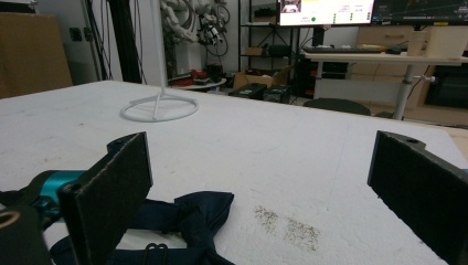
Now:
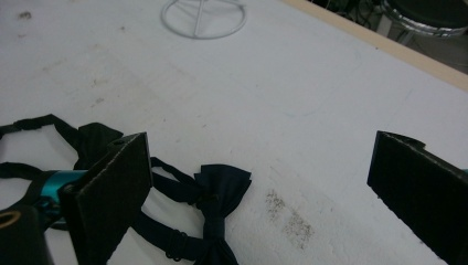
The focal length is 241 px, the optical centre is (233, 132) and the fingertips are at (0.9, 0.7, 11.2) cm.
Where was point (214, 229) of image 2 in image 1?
[201, 240]
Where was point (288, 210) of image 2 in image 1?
[283, 219]
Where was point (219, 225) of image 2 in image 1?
[206, 236]
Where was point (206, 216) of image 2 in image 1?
[188, 235]
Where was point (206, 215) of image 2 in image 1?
[188, 234]
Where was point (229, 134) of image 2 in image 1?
[200, 173]
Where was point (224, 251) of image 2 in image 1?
[219, 261]
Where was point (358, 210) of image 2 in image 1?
[353, 204]
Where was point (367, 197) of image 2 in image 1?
[355, 192]
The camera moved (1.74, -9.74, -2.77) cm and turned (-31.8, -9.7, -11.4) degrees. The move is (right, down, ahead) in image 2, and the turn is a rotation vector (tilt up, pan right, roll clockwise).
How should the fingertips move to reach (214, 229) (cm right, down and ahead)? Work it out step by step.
In image 1: (201, 240)
Lens distortion: small
With the camera's turn undone = (201, 240) rotated by (31.8, 9.7, 11.4) degrees = (238, 96)
Shift in y = 96 − 229 = -133 px
Pixels from centre = 96 − 132 = -36 px
Depth = (focal length × move down − pixels from centre × move ahead) / shift = (241 × (-9.74) − (-36) × (-2.77)) / (-133) = (-2347.34 − 99.72) / (-133) = -2447.06 / (-133) = 18.4 cm
Right of the camera = (x − centre x) × depth / focal length = (214 − 233) × 18.4 / 241 = -1.5 cm
Down from the camera = (y − centre y) × depth / focal length = (229 − 132) × 18.4 / 241 = 7.4 cm
From the fingertips = (right, down, depth) − fingertips = (-1.5, 7.4, 18.4) − (0.9, 0.7, 11.2) = (-2.4, 6.7, 7.2) cm
Is that point where the fingertips would close? no
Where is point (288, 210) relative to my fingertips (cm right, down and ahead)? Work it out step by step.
In image 1: (283, 219)
Lens distortion: small
With the camera's turn undone = (283, 219) rotated by (31.8, 9.7, 11.4) degrees = (319, 95)
Shift in y = 95 − 210 = -115 px
Pixels from centre = 95 − 132 = -37 px
Depth = (focal length × move down − pixels from centre × move ahead) / shift = (241 × (-9.74) − (-37) × (-2.77)) / (-115) = (-2347.34 − 102.49) / (-115) = -2449.83 / (-115) = 21.3 cm
Right of the camera = (x − centre x) × depth / focal length = (288 − 233) × 21.3 / 241 = 4.9 cm
Down from the camera = (y − centre y) × depth / focal length = (210 − 132) × 21.3 / 241 = 6.9 cm
From the fingertips = (right, down, depth) − fingertips = (4.9, 6.9, 21.3) − (0.9, 0.7, 11.2) = (4.0, 6.2, 10.1) cm
Is that point where the fingertips would close? no
